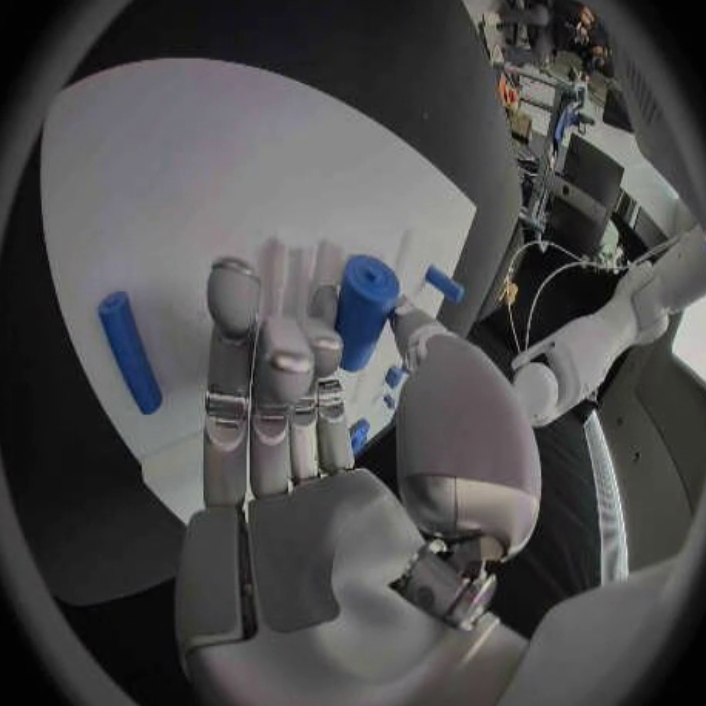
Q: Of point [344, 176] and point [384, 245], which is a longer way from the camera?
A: point [384, 245]
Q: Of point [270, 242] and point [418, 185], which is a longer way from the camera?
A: point [418, 185]
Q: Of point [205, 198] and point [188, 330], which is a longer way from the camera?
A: point [188, 330]
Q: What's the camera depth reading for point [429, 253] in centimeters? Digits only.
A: 20.2
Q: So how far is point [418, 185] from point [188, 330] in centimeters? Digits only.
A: 18.2
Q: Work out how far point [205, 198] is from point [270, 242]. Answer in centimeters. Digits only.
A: 3.8
